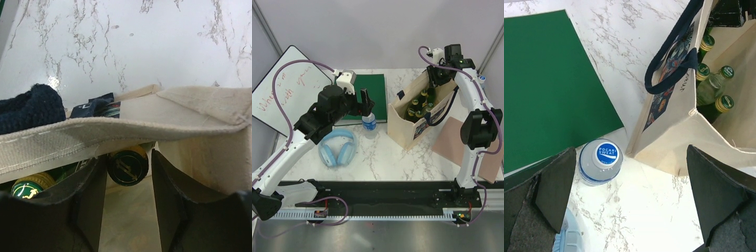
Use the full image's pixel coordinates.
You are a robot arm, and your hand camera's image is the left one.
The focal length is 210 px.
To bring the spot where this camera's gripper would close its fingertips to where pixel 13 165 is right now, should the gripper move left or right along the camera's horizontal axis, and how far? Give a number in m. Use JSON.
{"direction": "left", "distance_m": 0.050}

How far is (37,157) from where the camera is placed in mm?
85

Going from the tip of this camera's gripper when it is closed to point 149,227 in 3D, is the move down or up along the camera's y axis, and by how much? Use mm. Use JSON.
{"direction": "down", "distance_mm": 89}

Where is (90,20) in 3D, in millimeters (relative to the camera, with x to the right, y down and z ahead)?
(-51, -151, 294)

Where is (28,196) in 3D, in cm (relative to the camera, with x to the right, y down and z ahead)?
(-6.4, 4.6, 13.7)

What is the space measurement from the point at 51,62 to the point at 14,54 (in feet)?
0.18

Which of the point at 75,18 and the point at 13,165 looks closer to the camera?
the point at 13,165

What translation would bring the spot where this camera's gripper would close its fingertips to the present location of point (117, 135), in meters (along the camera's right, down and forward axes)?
(-0.006, -0.017, -0.069)

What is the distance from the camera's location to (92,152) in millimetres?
98

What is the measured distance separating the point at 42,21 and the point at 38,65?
0.204 ft

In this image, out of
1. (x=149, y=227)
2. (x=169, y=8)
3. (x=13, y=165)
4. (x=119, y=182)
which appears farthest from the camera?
(x=169, y=8)

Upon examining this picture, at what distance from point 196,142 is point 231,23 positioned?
0.916 ft

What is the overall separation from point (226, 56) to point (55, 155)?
298 mm

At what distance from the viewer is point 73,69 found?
12.07 inches

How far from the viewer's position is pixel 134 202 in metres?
0.28

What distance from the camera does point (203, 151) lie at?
8.8 cm

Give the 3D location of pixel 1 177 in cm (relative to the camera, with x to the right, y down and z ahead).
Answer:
(-5.7, 2.4, 9.5)

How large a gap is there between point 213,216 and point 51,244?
0.04 meters

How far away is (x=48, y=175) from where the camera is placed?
14.7 centimetres

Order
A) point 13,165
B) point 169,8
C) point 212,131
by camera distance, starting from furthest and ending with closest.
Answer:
point 169,8 → point 13,165 → point 212,131

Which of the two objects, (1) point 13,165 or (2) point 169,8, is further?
(2) point 169,8

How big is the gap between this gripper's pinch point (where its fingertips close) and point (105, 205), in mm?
178

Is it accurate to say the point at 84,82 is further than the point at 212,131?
Yes

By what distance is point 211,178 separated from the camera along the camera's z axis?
8.5 cm

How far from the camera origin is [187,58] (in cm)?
30.0

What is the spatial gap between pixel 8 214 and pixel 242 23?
1.168 feet

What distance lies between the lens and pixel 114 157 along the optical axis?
131 mm
